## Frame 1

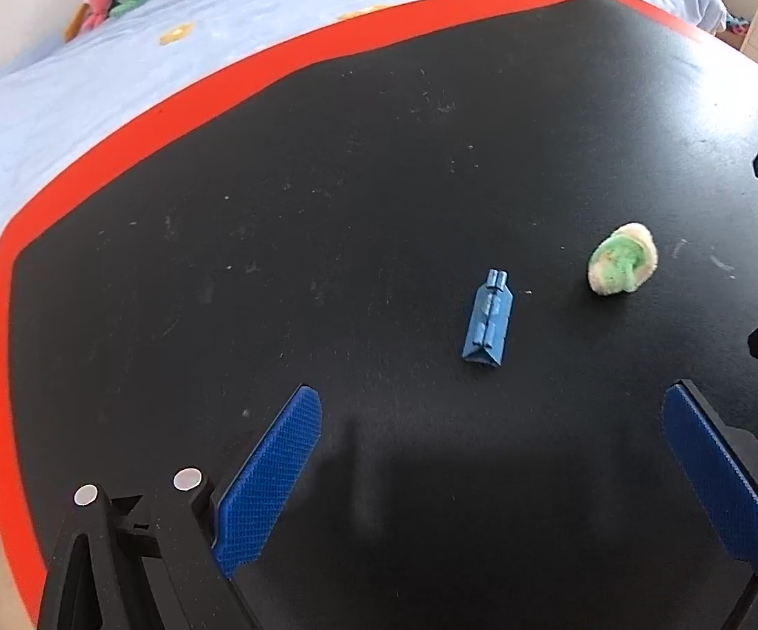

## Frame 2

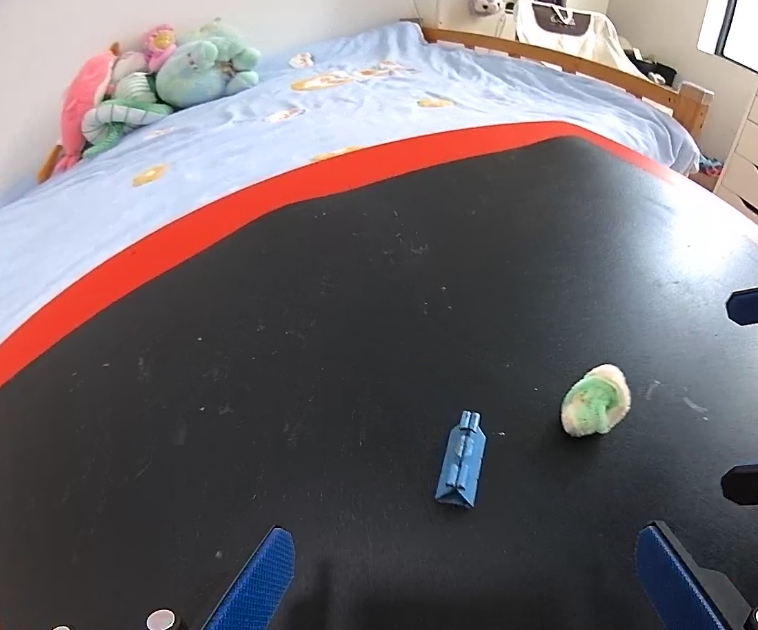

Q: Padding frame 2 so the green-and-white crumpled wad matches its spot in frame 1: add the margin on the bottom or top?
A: Bottom.
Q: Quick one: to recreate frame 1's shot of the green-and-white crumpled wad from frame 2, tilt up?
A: No.
